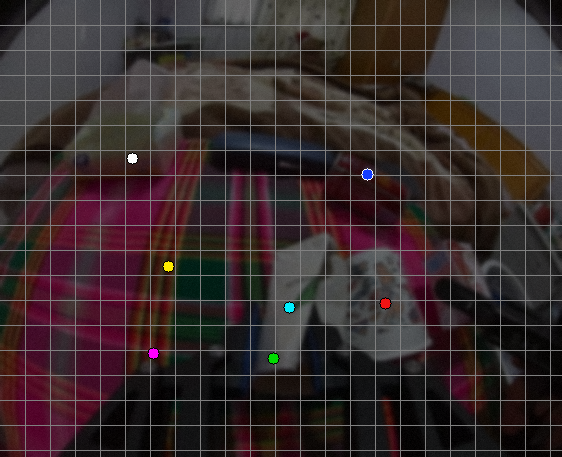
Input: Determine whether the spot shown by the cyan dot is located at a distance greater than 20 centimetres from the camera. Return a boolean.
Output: false
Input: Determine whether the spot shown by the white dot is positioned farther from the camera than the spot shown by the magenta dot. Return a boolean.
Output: true
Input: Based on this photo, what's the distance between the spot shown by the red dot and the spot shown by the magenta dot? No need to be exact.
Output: 15 centimetres
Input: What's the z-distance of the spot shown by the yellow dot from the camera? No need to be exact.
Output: 15 centimetres
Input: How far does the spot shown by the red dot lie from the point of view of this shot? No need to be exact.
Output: 13 centimetres
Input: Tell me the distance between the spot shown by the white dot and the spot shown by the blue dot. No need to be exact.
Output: 24 centimetres
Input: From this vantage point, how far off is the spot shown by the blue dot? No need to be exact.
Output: 21 centimetres
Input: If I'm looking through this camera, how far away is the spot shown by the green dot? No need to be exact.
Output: 8 centimetres
